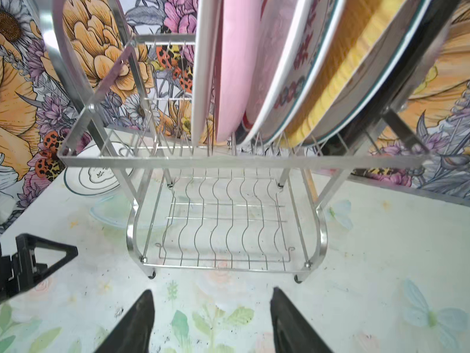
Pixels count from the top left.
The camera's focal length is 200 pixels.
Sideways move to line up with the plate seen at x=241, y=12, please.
right by 0.7 inches
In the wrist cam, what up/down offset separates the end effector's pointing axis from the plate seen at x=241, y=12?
up by 4.8 inches
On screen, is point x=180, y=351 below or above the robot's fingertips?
below
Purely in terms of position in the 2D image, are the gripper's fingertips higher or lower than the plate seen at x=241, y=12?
lower
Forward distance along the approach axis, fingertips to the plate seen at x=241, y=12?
3.4 inches
